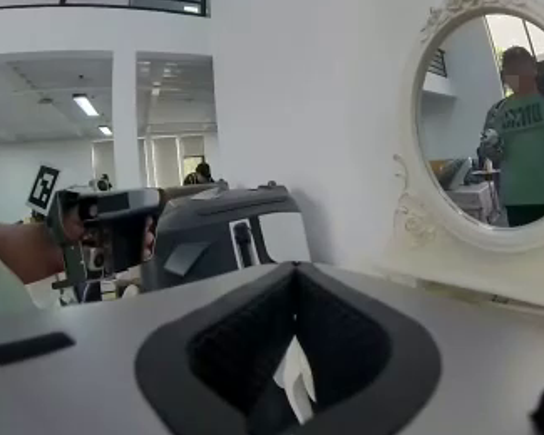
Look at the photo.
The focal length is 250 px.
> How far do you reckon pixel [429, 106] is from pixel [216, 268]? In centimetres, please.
85.0 cm
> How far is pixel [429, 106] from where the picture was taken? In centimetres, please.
60.0 cm
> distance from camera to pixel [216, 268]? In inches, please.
34.4 in
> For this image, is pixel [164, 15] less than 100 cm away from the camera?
no
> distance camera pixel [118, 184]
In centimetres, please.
205.8 cm
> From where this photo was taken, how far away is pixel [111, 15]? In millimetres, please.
1676 mm
